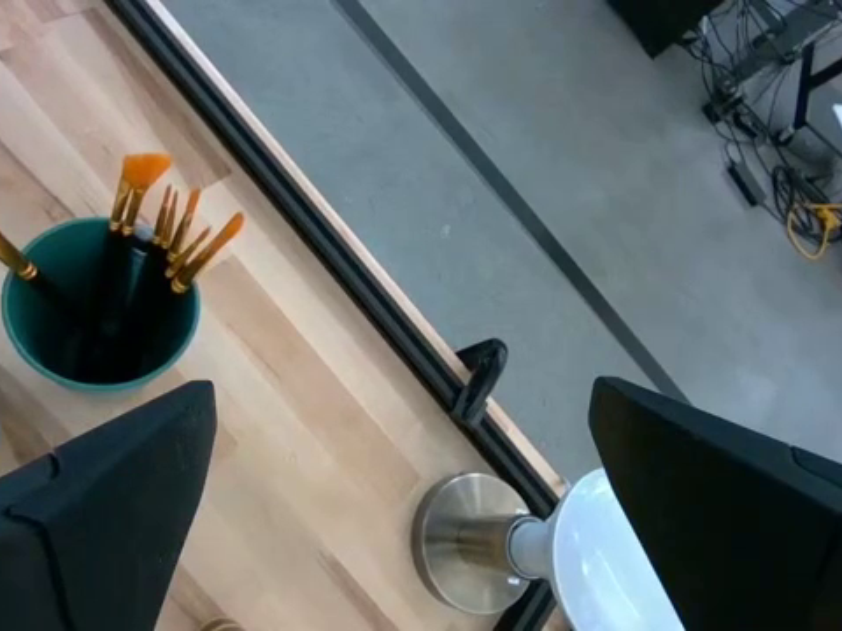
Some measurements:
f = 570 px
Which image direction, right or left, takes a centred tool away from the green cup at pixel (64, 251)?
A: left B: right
B
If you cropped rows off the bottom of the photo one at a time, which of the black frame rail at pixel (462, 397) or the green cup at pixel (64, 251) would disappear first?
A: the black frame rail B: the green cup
A
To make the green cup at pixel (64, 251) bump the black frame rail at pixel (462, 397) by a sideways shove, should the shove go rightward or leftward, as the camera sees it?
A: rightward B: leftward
A
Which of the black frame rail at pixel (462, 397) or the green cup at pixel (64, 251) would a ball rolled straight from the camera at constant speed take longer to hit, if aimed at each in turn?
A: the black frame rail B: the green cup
A
